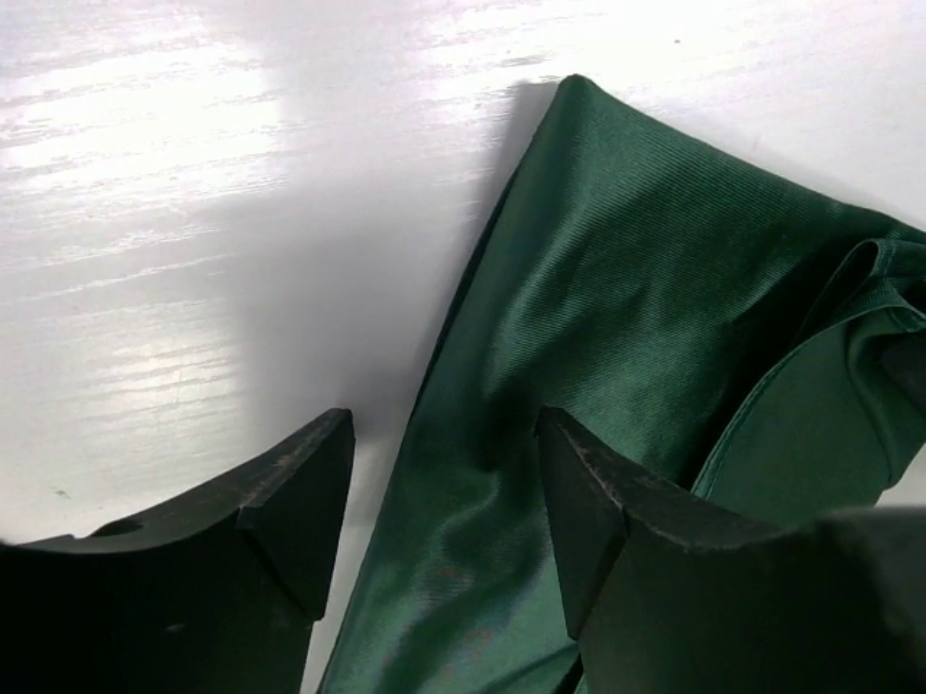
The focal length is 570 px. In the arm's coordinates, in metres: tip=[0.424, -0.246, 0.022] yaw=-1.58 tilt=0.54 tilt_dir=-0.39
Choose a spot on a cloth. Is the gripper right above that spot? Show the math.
Cloth: at (660, 289)
Going straight down, the gripper lands at: (443, 413)
Gap right in the picture ≈ 0.060 m
Gap up in the picture ≈ 0.030 m
Picture right, in the arm's axes = (cos(yaw), sin(yaw)) = (cos(-1.58), sin(-1.58)) = (-0.009, -1.000)
Picture up, in the arm's axes = (-sin(yaw), cos(yaw)) = (1.000, -0.009)
Move = gap right × picture right + gap up × picture up = 0.060 × (-0.009, -1.000) + 0.030 × (1.000, -0.009) = (0.029, -0.060) m
Target = tip + move = (0.424, -0.246) + (0.029, -0.060) = (0.453, -0.306) m
Length of the move = √(0.029² + (-0.060)²) = 0.067 m
Lined up (within 0.02 m)? 0.067 ≥ 0.02, so no
